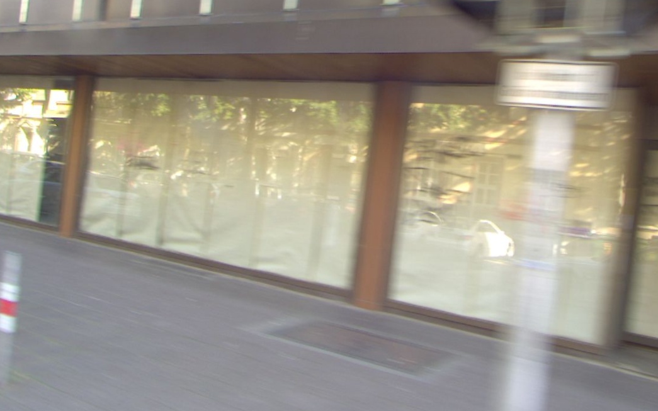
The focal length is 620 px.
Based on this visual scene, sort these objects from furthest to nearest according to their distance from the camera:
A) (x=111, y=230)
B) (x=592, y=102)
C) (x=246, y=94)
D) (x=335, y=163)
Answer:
(x=111, y=230) > (x=246, y=94) > (x=335, y=163) > (x=592, y=102)

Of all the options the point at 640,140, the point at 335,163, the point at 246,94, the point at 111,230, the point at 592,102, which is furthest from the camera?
the point at 111,230

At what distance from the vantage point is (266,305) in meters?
7.20

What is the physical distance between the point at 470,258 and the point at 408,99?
6.57 feet

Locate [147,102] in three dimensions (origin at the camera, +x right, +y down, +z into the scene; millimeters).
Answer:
(-2902, -1583, 10098)

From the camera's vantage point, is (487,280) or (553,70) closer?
(553,70)

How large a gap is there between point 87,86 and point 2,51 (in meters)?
1.41

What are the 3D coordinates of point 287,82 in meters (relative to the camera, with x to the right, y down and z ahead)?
(-0.57, -1.62, 8.59)

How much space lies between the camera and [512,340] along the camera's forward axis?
671cm

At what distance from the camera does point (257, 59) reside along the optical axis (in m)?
7.59

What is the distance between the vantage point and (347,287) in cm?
790

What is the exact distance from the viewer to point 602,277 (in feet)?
20.7

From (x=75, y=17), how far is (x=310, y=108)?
3.81 m

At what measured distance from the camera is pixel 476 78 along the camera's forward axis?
277 inches

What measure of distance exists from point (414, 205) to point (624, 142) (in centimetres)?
242

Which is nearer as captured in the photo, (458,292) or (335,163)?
(458,292)

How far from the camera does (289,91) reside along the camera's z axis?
8585mm

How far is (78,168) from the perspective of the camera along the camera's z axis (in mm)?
10869

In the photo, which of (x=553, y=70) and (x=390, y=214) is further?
(x=390, y=214)

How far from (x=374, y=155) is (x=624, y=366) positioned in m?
3.62

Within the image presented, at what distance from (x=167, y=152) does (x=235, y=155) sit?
1424 millimetres

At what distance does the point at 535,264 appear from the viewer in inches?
263

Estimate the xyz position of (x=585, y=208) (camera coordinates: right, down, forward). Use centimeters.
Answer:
(271, 3, 648)
